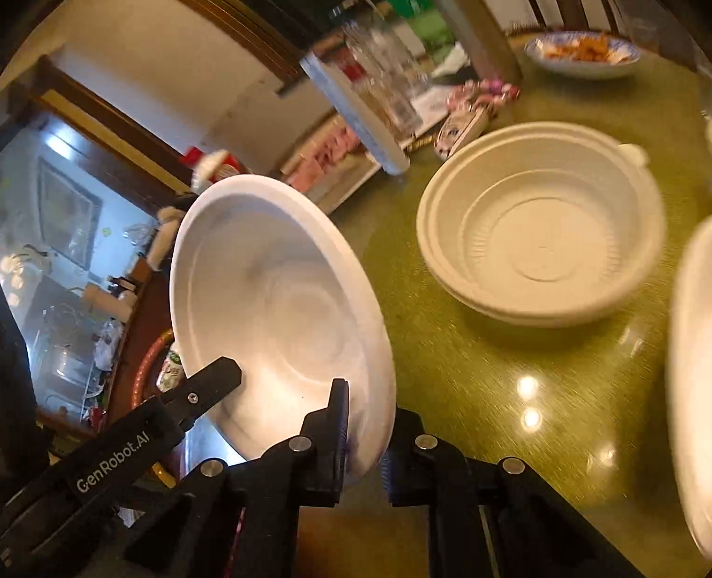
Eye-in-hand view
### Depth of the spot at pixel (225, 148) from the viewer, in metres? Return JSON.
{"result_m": 1.520}

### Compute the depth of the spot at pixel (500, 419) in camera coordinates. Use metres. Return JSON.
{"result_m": 0.133}

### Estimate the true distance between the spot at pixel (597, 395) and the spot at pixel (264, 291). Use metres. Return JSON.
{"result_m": 0.185}

